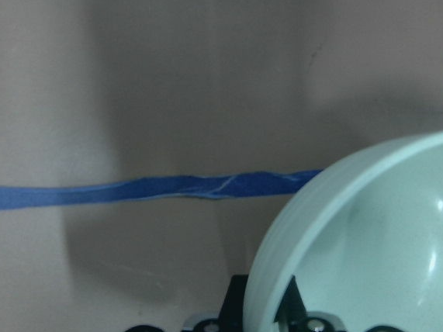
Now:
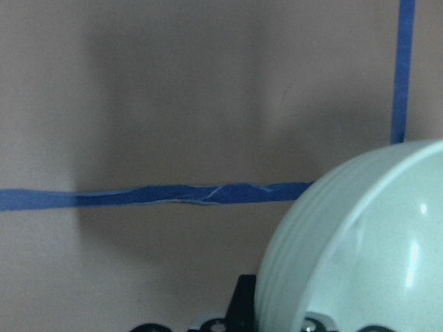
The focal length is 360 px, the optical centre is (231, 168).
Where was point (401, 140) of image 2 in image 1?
out of view
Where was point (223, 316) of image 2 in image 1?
on the gripper
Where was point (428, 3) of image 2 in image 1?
out of view
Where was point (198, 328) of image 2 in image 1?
on the gripper
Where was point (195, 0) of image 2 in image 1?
out of view
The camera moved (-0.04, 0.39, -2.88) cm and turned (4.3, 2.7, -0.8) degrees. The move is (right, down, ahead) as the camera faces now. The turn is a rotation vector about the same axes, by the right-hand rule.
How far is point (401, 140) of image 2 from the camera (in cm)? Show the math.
In image 1: out of view, so can't triangulate
Depth by eye ≈ 20.1 cm
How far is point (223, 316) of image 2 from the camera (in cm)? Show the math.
In image 1: it moves with the camera, so can't triangulate
Depth by eye ≈ 12.2 cm
